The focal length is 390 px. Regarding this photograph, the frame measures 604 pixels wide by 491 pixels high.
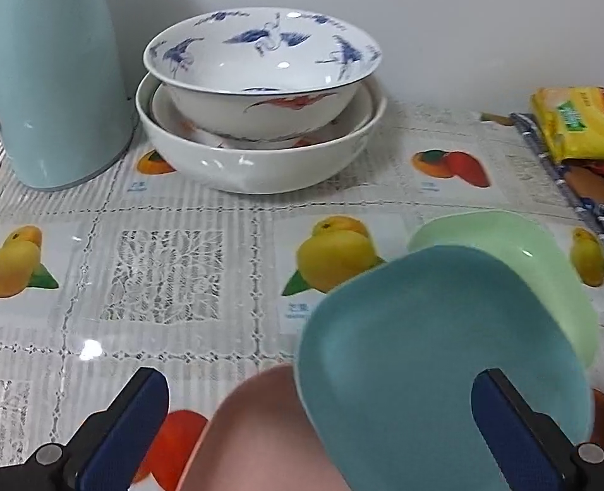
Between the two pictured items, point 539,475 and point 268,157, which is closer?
point 539,475

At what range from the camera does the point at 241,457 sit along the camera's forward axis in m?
0.171

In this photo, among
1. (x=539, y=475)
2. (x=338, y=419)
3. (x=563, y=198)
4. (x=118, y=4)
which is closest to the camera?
(x=539, y=475)

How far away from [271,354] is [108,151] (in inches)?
8.98

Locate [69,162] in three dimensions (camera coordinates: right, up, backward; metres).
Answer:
(-0.194, 0.072, -0.279)

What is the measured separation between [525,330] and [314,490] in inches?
5.59

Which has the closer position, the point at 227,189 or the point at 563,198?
the point at 227,189

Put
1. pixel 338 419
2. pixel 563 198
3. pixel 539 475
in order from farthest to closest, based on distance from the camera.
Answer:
pixel 563 198, pixel 338 419, pixel 539 475

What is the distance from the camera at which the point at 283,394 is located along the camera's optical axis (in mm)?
184

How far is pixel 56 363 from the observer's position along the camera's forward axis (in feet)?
0.650

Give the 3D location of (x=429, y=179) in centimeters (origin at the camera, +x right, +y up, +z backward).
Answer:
(11.4, 6.0, -33.2)

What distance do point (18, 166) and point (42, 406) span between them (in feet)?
0.693

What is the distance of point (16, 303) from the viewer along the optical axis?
0.217m

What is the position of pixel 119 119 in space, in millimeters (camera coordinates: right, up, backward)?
(-162, 113, -305)

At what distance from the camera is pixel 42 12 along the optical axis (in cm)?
18.6

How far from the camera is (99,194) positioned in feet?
0.942

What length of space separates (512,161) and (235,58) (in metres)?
0.307

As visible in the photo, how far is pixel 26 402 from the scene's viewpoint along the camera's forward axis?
179 mm

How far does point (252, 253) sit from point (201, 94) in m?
0.110

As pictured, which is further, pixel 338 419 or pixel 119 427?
pixel 338 419

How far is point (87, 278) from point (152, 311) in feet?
0.189

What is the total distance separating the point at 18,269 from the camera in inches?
9.21

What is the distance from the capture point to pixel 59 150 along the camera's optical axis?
267mm
